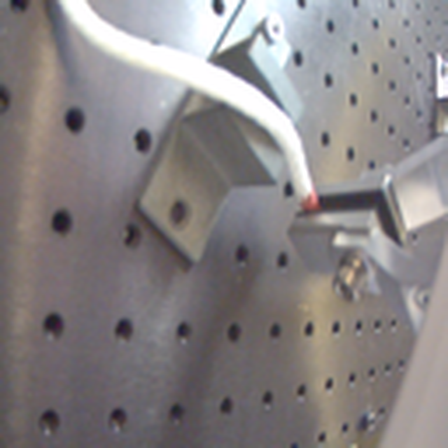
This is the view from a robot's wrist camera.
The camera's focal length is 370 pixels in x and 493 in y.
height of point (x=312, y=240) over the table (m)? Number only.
0.04
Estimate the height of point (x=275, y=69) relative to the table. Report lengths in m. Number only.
0.03
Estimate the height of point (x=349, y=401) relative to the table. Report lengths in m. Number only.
0.00
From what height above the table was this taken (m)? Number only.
0.12
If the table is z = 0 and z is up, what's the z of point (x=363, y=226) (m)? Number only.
0.06
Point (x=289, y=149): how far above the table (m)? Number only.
0.04
